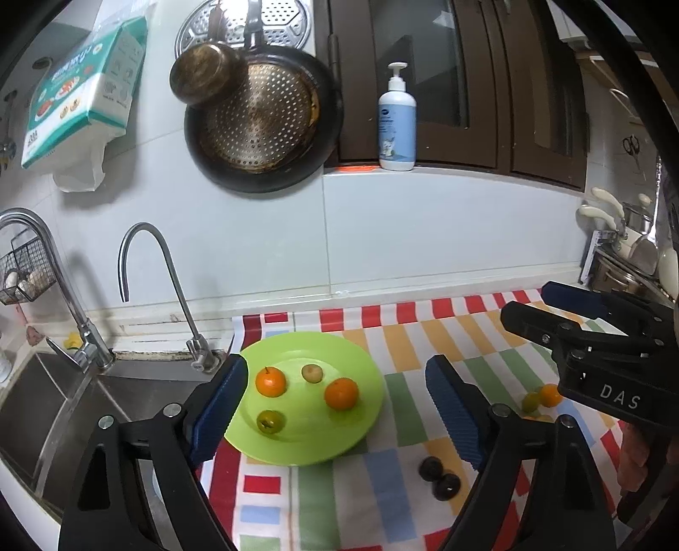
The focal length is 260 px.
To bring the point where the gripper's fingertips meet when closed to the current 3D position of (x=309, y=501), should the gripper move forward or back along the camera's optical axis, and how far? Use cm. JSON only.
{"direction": "forward", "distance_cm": 6.3}

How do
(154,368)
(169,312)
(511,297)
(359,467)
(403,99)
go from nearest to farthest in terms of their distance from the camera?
1. (359,467)
2. (403,99)
3. (154,368)
4. (169,312)
5. (511,297)

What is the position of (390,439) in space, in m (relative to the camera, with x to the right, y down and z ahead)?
(0.060, 0.171, 0.255)

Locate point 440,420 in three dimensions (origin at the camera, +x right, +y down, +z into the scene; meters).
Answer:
(0.126, 0.160, 0.269)

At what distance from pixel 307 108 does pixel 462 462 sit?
0.45 metres

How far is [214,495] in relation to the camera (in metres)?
0.19

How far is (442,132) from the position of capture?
0.40 meters

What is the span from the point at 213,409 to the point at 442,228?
17.25 inches

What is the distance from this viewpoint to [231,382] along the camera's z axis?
0.305ft

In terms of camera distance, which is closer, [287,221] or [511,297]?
[287,221]

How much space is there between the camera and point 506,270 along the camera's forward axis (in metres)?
0.48

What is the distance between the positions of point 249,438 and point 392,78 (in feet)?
1.75

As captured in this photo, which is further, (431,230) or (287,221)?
(431,230)

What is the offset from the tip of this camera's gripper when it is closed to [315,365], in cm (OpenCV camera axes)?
(-2.8, 6.9, 20.9)

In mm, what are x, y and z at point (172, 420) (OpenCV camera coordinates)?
(-54, 43, 65)

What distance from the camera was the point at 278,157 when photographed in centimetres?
30.2

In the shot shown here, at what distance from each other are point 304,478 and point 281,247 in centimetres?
32.9

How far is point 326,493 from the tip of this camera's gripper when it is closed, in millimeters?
186

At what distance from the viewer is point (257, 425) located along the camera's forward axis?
0.844ft

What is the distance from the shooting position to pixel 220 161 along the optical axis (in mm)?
295

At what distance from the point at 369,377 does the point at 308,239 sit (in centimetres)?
22.6

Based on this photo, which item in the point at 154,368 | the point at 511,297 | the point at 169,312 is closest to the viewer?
the point at 154,368

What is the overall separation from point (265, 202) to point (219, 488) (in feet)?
1.26

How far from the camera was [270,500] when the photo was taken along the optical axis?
0.630 feet

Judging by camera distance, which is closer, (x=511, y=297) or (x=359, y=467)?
(x=359, y=467)

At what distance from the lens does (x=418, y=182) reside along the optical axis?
378mm

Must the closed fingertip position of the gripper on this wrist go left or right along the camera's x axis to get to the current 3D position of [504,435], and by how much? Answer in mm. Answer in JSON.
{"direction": "right", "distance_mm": 52}
